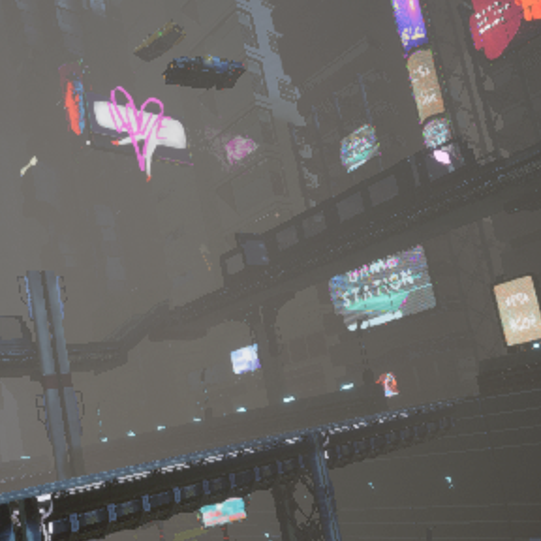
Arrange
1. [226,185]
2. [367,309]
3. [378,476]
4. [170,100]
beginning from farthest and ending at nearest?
[170,100] → [226,185] → [367,309] → [378,476]

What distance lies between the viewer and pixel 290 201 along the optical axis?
6914 cm

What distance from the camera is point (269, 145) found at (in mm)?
69604

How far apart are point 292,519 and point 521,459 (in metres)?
14.1

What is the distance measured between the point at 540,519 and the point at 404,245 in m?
19.7

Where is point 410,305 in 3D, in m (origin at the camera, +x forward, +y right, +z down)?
(49.74, 11.25, 3.17)

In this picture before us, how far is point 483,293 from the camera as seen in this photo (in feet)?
167

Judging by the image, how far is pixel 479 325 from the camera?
168 feet

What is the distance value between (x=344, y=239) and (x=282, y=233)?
84.6 feet

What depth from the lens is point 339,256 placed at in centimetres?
4313

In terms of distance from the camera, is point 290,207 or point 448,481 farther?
point 290,207

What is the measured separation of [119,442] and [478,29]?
49223 mm

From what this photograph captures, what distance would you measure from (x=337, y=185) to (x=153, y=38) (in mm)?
19437

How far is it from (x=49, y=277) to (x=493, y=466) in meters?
33.5

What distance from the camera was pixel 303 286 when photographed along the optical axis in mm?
49938

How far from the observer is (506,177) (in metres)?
35.2

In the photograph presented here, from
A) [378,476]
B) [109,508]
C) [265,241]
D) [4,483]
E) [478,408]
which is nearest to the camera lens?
[109,508]

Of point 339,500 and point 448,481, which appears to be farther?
point 339,500

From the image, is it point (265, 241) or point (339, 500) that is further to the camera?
point (265, 241)

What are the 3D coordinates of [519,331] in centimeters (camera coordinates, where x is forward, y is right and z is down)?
(5651, 2274, 602)

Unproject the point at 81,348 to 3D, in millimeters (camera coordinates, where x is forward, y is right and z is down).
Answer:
(46549, -15077, 6379)

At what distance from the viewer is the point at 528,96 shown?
4348 cm

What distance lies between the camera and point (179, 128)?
77963 mm
